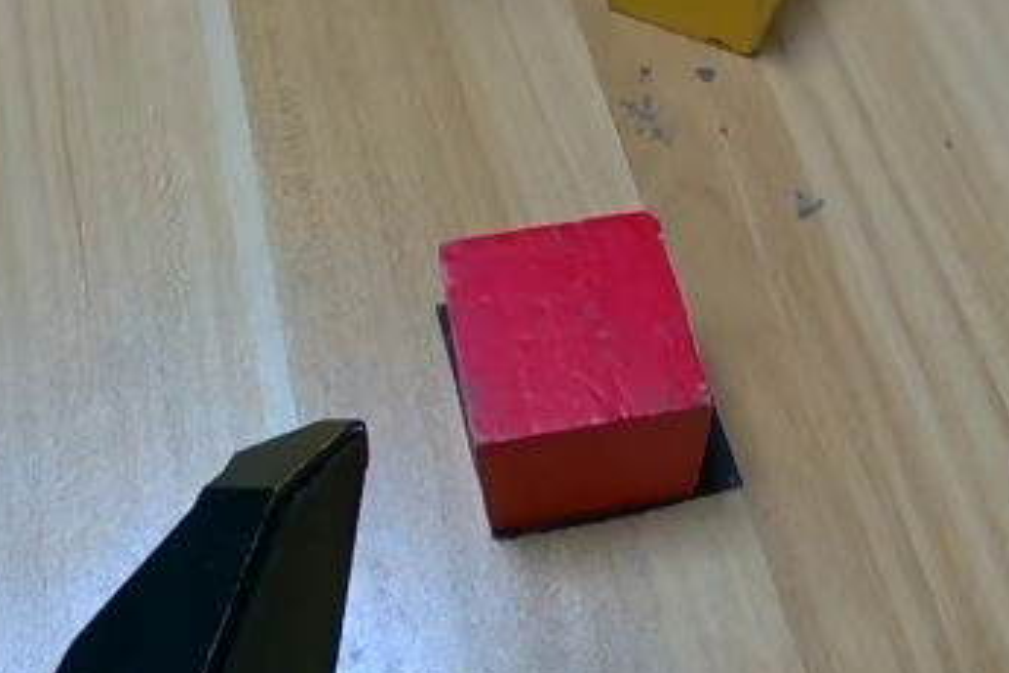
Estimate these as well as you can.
[INFO] the red block seen at (589, 408) width (real): 3.9 centimeters.
[INFO] depth reading for the red block seen at (589, 408): 18.4 centimeters.
